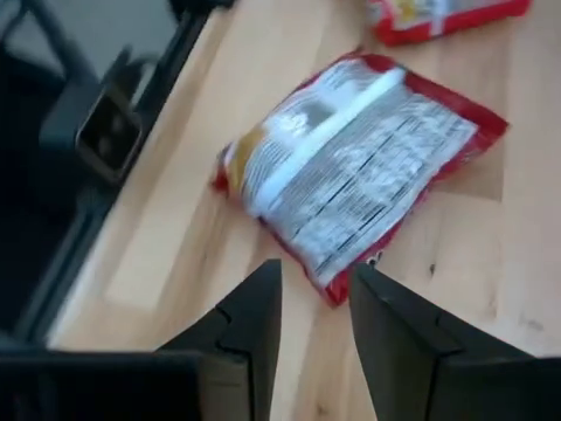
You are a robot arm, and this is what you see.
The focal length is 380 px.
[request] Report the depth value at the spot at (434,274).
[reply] Looking through the camera, the spot at (434,274) is about 0.206 meters away.
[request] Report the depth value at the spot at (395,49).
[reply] Looking through the camera, the spot at (395,49) is about 0.278 meters away.
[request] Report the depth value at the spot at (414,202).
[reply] Looking through the camera, the spot at (414,202) is about 0.192 meters away.
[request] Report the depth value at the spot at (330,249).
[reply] Looking through the camera, the spot at (330,249) is about 0.190 meters away.
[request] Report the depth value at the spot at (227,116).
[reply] Looking through the camera, the spot at (227,116) is about 0.266 meters away.
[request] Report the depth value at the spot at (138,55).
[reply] Looking through the camera, the spot at (138,55) is about 0.299 meters away.
